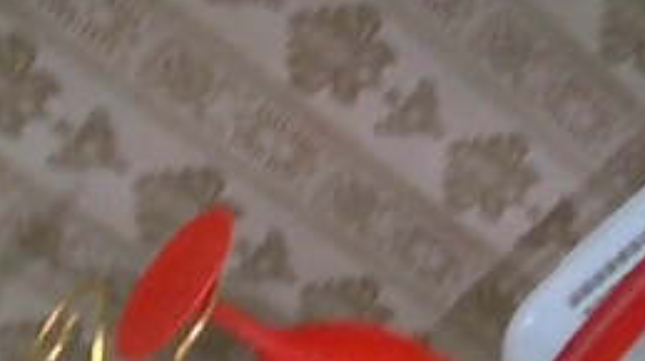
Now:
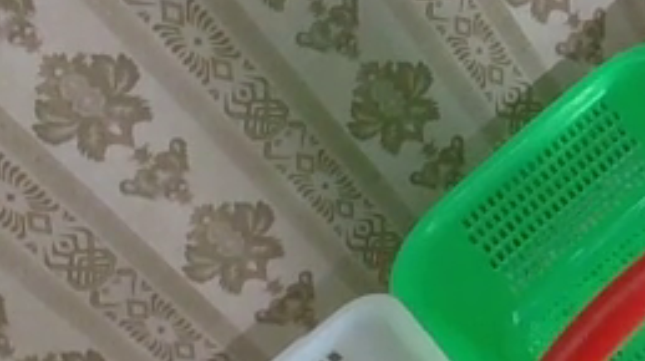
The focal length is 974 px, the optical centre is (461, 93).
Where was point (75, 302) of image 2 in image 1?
[498, 86]
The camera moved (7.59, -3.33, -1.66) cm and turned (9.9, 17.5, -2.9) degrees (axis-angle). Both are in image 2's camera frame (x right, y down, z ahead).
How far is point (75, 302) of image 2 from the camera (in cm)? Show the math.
In image 1: (498, 86)
Lens distortion: small
With the camera's turn undone = (498, 86) rotated by (-9.9, -17.5, 2.9) degrees = (188, 254)
Shift in x = 188 - 75 = 113 px
Pixels from centre = 188 - 461 = -273 px
Depth = (focal length * move right - pixels from centre * move ahead) / shift = (974 * 7.59 - (-273) * (-1.66)) / 113 = (7392.66 - 453.18) / 113 = 6939.48 / 113 = 61.4 cm
